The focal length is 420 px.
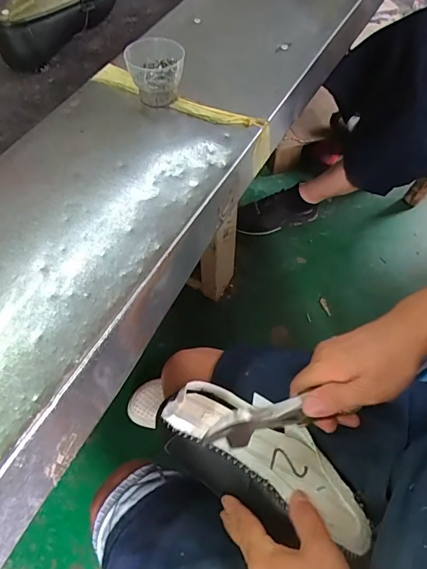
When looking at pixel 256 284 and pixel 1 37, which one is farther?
pixel 256 284

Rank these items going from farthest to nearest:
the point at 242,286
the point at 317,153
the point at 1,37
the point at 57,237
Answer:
the point at 317,153, the point at 242,286, the point at 1,37, the point at 57,237

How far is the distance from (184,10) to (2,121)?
0.918 feet

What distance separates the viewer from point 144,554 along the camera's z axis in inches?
15.82

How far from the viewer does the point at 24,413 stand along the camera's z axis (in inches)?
11.99

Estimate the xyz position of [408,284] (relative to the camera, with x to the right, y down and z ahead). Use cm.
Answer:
(53.1, 0.1, 113.9)

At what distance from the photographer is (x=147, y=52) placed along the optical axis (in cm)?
46.6

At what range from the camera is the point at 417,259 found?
1186mm

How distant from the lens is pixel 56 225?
0.39 meters

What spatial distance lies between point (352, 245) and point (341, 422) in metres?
0.90

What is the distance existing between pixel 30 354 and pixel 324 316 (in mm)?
882

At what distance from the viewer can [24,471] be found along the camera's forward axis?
292mm

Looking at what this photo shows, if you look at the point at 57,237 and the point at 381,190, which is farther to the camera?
the point at 381,190

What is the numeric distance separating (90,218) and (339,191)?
0.84m

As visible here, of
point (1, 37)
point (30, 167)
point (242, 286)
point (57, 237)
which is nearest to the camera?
point (57, 237)

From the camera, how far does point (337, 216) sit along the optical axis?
1.27 metres

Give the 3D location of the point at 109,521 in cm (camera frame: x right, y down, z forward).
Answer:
(-11.0, 25.2, 44.3)

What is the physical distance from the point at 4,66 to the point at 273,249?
808 mm

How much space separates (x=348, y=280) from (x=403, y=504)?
2.888 ft

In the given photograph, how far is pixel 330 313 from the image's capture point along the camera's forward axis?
1.10m

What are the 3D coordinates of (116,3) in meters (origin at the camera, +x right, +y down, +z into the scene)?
(-0.155, -0.447, 0.663)

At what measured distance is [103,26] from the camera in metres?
0.64

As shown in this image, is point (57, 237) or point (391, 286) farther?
point (391, 286)
